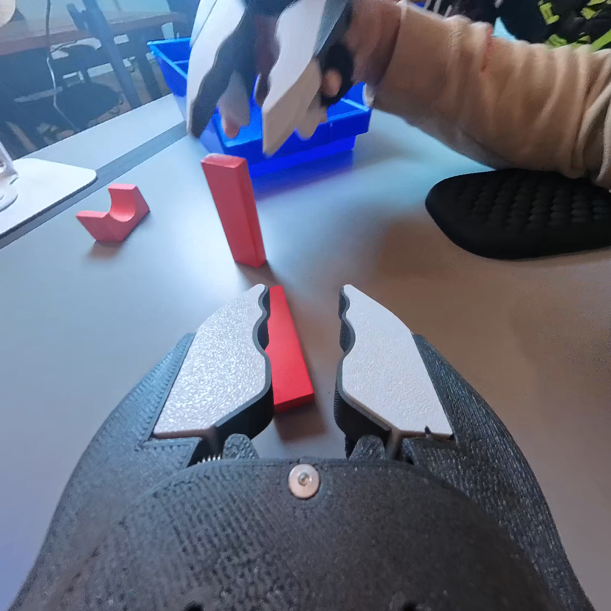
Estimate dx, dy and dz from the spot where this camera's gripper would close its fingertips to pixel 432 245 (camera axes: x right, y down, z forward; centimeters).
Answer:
(12.5, -5.0, 10.6)

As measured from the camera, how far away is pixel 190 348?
8.6 cm

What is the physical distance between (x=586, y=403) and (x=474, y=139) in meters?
0.265

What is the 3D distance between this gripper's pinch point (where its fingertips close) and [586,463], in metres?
0.181

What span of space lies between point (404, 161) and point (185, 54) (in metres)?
0.397

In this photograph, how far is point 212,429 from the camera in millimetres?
62

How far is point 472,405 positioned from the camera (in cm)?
6.9

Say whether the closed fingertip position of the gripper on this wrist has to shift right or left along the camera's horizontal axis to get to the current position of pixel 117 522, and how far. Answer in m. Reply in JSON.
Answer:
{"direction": "left", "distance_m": 0.032}

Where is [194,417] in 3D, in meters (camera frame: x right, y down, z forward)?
(-0.028, 0.028, 0.065)

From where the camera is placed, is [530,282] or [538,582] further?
[530,282]

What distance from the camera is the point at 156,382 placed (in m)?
0.074

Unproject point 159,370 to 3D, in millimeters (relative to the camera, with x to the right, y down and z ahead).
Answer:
(-44, 20, 78)

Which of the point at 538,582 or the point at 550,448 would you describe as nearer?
the point at 538,582

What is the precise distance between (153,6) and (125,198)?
5.197m

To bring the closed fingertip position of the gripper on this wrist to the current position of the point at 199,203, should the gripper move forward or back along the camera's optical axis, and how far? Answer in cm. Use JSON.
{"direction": "forward", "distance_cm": 16.2}

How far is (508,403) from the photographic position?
0.525 ft

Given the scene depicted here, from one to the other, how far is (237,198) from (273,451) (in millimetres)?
168

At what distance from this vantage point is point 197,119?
17.0 cm

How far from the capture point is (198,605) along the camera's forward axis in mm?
36

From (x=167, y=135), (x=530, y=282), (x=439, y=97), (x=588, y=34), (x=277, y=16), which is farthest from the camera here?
(x=588, y=34)

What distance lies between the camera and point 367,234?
263mm

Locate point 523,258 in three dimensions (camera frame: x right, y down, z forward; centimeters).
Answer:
(20.0, -4.3, 23.5)

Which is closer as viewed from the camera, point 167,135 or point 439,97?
point 439,97

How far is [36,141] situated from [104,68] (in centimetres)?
124.8

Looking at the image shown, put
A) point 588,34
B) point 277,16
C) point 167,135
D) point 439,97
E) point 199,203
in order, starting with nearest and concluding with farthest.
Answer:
point 277,16, point 439,97, point 199,203, point 167,135, point 588,34

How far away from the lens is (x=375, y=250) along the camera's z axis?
24.9 centimetres

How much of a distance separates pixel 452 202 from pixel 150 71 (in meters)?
2.451
